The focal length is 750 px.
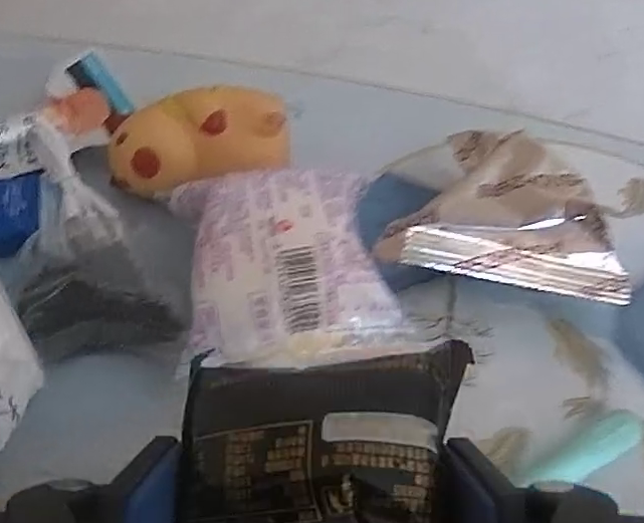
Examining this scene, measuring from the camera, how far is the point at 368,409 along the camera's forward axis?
129 millimetres

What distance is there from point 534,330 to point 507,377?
0.03 m

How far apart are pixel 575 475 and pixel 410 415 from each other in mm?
126

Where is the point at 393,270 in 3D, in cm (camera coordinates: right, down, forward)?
(2.8, 0.4, 29.7)

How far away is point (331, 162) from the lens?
34.8 centimetres

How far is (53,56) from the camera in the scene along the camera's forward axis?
403mm

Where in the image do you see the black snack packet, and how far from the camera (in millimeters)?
[313, 447], 126 millimeters

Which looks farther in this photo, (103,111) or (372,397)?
(103,111)

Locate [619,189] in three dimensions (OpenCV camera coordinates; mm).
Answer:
(152, -38, 364)

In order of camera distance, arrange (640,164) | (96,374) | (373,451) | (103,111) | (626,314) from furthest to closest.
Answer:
1. (640,164)
2. (103,111)
3. (626,314)
4. (96,374)
5. (373,451)

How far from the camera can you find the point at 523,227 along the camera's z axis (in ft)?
0.87

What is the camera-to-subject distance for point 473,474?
11.5 centimetres

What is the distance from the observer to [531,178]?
27.5cm

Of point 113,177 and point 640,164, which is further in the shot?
point 640,164

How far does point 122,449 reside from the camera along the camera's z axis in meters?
0.22

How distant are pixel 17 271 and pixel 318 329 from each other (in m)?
0.12

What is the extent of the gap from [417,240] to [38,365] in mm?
143

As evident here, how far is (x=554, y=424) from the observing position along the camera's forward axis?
0.814ft
